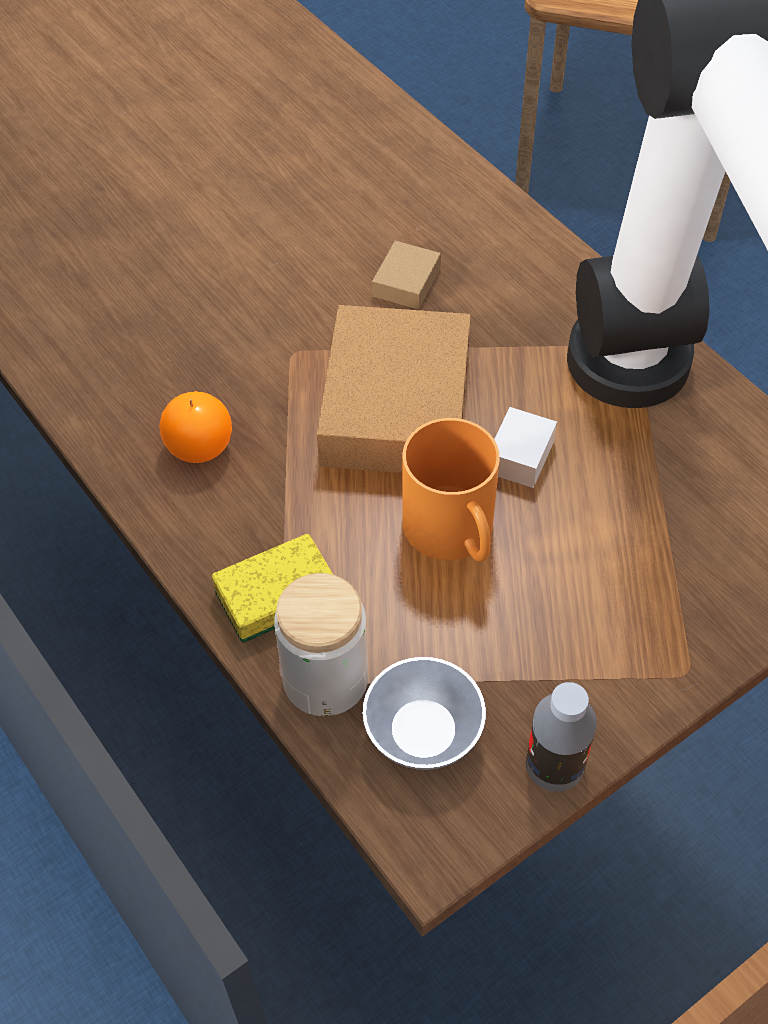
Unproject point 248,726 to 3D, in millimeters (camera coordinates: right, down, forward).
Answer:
(-206, 326, 2031)

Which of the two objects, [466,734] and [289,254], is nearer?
[466,734]

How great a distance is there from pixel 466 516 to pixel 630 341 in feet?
0.87

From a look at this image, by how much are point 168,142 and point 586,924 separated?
119.0 cm

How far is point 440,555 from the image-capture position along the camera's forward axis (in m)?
1.32

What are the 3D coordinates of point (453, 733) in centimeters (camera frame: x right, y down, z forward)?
(6.3, 20.1, 121.0)

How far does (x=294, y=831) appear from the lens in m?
1.93

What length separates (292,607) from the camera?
1.14 m

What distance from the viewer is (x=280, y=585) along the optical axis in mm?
1270

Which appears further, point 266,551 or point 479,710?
point 266,551

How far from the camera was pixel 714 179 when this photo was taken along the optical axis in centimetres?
118.6

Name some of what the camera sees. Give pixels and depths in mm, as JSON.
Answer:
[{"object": "bowl", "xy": [424, 713], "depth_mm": 1222}, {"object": "block", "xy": [524, 446], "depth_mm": 1363}]

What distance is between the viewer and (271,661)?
1.26 metres

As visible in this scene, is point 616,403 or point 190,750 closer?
point 616,403

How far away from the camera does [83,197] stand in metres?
1.63

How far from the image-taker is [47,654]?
2.11m

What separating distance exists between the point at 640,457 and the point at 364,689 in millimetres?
398

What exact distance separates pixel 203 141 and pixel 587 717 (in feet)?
3.13
